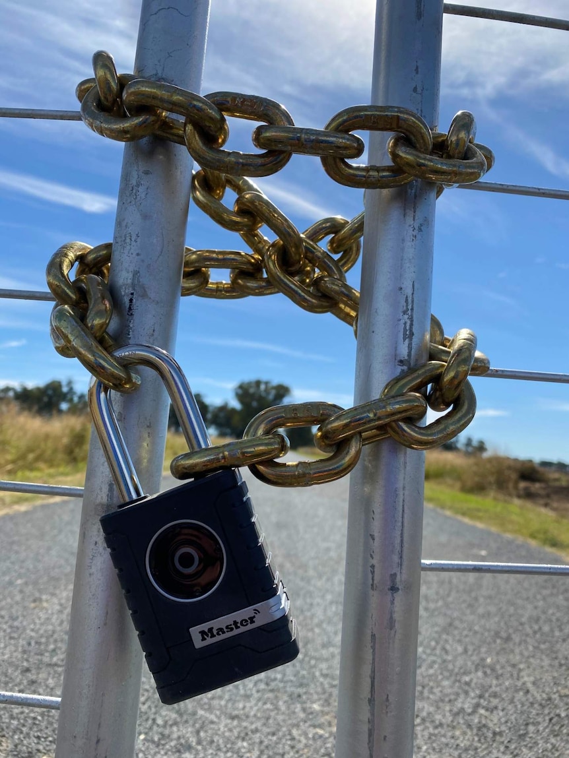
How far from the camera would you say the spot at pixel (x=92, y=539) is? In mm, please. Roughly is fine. 335
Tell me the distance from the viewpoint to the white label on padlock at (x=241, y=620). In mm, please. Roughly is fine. 305
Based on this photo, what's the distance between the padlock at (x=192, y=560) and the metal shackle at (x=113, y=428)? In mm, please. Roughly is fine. 60
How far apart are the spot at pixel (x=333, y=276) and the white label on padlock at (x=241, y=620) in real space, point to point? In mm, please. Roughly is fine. 159
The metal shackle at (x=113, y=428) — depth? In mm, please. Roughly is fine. 322
